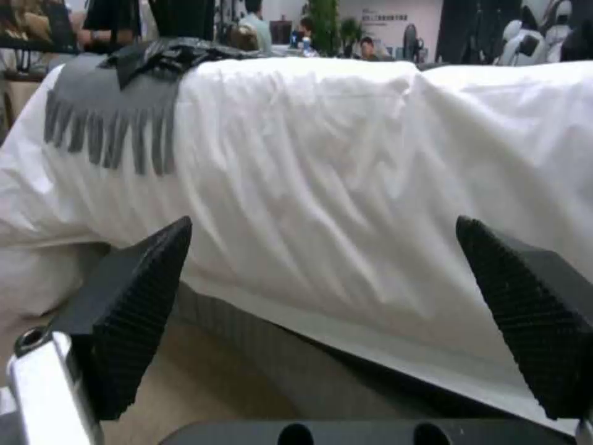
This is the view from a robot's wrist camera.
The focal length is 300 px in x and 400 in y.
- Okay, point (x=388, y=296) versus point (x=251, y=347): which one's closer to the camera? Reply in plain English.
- Point (x=388, y=296) is nearer.
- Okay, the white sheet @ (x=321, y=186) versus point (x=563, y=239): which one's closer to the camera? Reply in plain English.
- Point (x=563, y=239) is nearer.
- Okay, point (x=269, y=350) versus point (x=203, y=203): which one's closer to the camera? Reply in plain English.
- Point (x=203, y=203) is nearer.
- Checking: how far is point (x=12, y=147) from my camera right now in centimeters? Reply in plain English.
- The camera is 75 centimetres from point (x=12, y=147).
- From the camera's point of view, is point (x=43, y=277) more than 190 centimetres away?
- no
